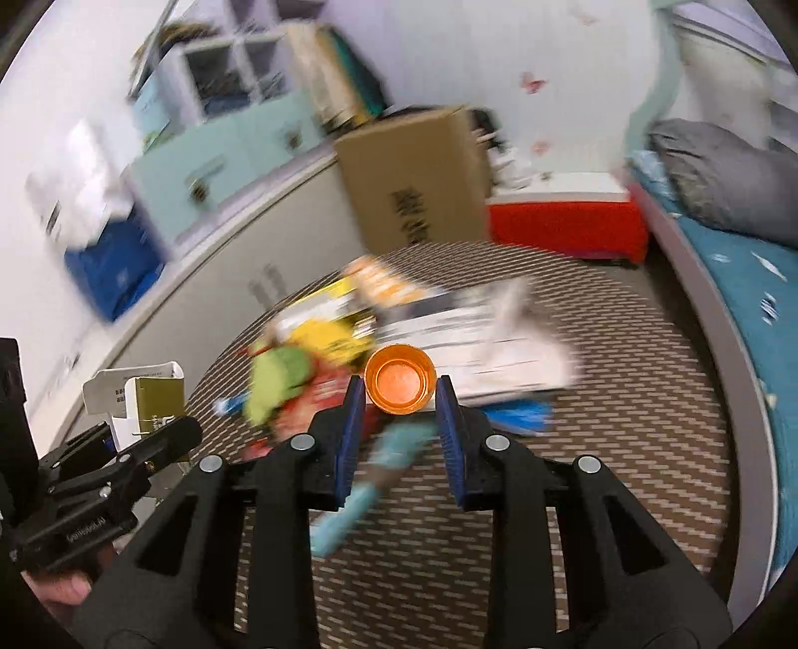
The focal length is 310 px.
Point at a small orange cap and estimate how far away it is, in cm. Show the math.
Pixel: (399, 385)
Edge pixels: (391, 344), (410, 413)
Span in pixels = sqrt((410 - 391)**2 + (413 - 344)**2) = 72 px
Physical span ~ 3.0 cm
Depth = focal length * physical span / span in pixels = 310 * 3.0 / 72 = 12.9 cm
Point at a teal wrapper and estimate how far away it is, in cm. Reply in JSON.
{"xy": [399, 446], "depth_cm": 21.5}
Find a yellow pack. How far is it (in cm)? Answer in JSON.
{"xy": [333, 340], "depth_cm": 26.5}
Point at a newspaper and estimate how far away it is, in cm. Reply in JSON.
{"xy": [489, 340], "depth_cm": 21.4}
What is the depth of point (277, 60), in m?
0.839
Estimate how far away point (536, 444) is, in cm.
19.2
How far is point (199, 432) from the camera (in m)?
0.129
